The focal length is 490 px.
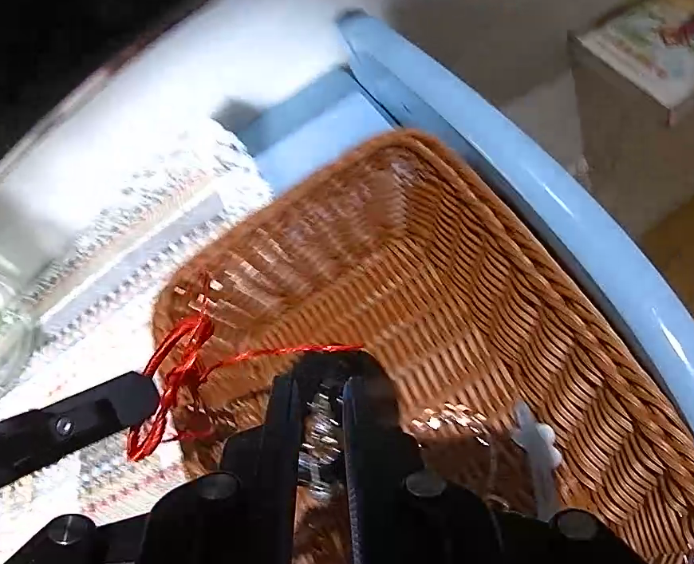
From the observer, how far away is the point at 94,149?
0.398m

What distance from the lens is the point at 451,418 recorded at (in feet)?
0.771

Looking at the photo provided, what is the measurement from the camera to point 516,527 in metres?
0.080

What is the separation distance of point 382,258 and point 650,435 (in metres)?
0.188

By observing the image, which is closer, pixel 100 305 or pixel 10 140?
pixel 10 140

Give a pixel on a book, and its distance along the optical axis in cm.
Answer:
(676, 55), 43.6 cm

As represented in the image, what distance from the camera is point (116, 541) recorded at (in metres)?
0.073

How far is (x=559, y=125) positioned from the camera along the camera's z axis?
0.616m

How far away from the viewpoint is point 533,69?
1.709 ft

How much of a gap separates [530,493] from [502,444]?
1.11 inches

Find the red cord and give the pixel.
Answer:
[182, 366]

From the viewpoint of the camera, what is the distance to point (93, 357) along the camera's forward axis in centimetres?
38.2

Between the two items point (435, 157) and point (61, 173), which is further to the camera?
point (61, 173)

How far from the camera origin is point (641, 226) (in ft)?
3.061

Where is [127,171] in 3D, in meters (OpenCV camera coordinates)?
(-0.211, -0.106, 0.431)

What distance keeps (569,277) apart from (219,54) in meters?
0.338

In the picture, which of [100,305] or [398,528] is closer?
[398,528]

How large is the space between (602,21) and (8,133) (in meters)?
0.642

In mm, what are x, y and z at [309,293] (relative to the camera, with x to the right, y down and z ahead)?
(-24, 7, 308)
